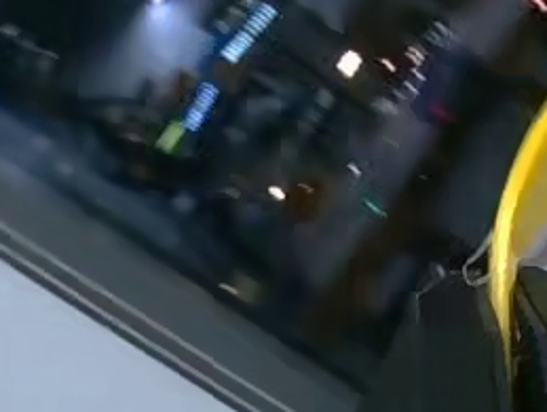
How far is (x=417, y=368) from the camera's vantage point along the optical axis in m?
0.073

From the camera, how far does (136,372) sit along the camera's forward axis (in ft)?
2.205

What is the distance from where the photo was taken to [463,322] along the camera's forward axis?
77 mm

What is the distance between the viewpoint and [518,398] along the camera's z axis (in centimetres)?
8.0

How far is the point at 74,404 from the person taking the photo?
66.2 centimetres

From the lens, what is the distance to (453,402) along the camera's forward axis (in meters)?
0.068
